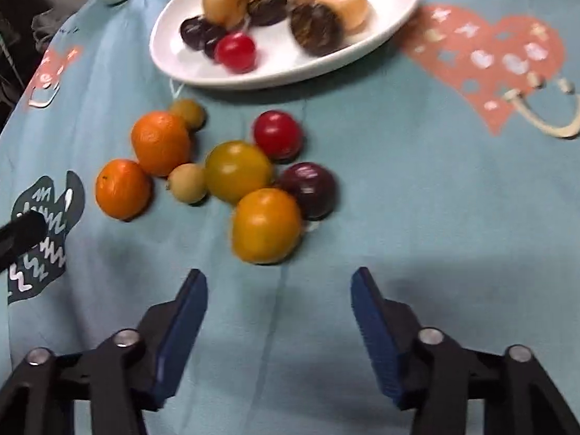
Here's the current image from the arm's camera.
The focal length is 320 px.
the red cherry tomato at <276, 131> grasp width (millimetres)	33
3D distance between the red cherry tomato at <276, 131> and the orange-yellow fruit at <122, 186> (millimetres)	112
